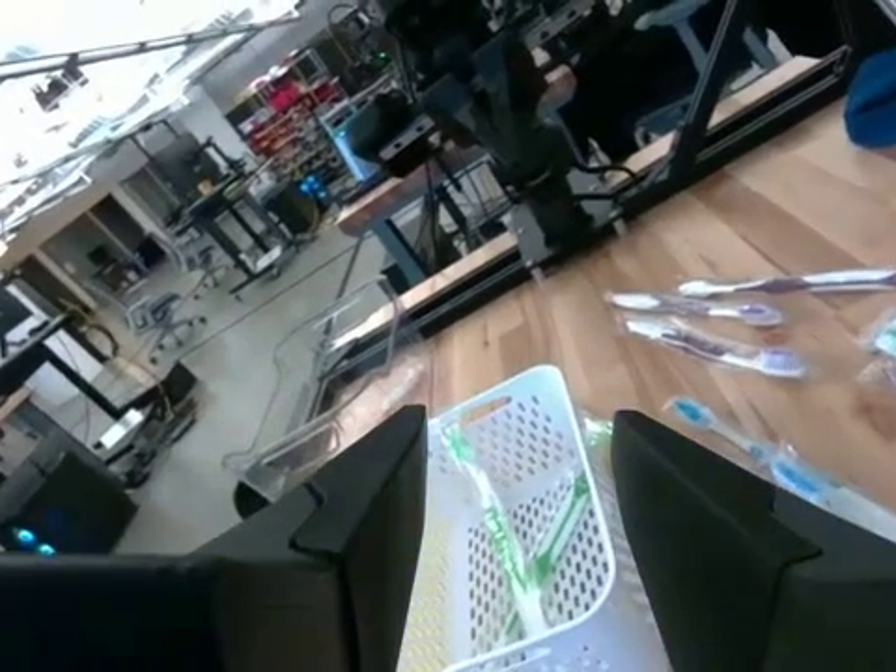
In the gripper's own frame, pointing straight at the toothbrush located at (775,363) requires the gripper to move down.
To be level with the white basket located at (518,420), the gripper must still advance 288 millimeters.
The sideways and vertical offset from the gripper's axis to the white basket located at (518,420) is 22 millimeters right and 144 millimeters down.
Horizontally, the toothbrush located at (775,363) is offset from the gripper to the right.
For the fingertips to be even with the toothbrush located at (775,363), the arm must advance 279 millimeters.
